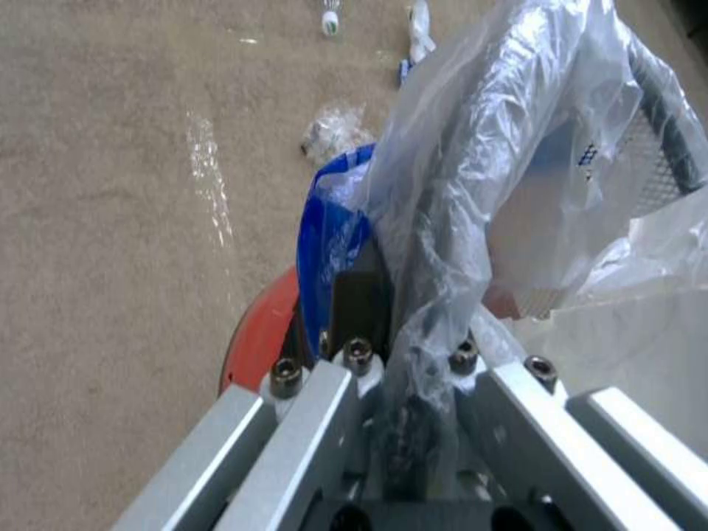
Is the surface at <98, 206> in front of the surface at <325, 66>, as seen from the camera?
a. No b. Yes
Answer: b
So which is further, the surface at <194, 243> or the surface at <342, 74>?
a. the surface at <342, 74> b. the surface at <194, 243>
Answer: a
what is distance of the surface at <299, 176> to the camera
a. 390 millimeters b. 603 millimeters c. 933 millimeters
Answer: b
How far off is the surface at <153, 237> from whoever took this picture?
a. 128 millimeters b. 66 millimeters c. 246 millimeters d. 474 millimeters
Answer: d
is the camera less than 260 millimeters away from the surface at <72, 155>
a. No b. Yes
Answer: a
How far apart are the surface at <342, 74> and the surface at <299, 176> in real space, point to point?
a. 473 millimeters b. 220 millimeters
Answer: b
